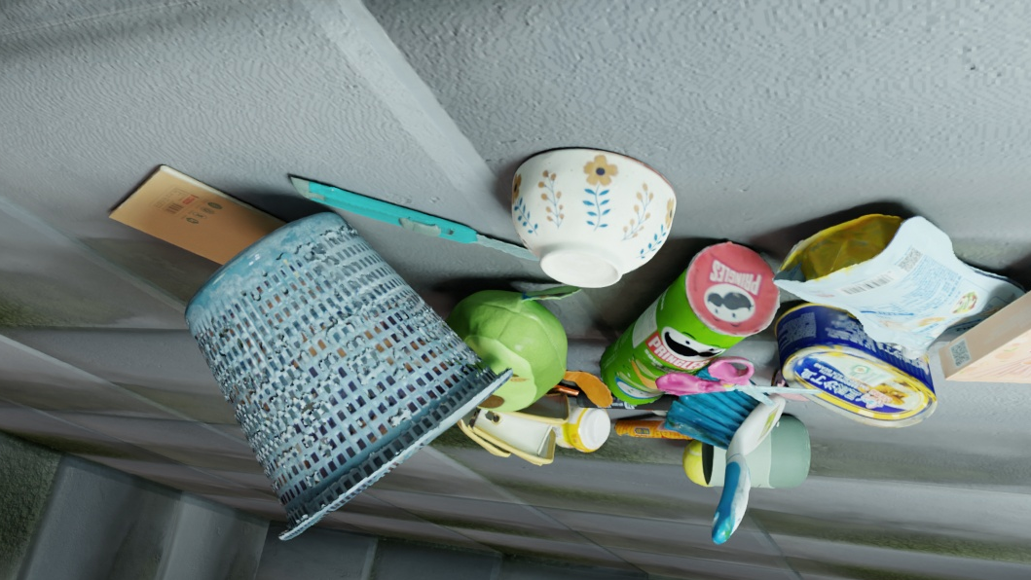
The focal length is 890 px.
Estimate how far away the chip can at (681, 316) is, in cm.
74.5
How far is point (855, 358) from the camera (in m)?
0.71
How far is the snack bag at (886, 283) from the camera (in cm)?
62.8
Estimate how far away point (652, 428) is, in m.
1.08
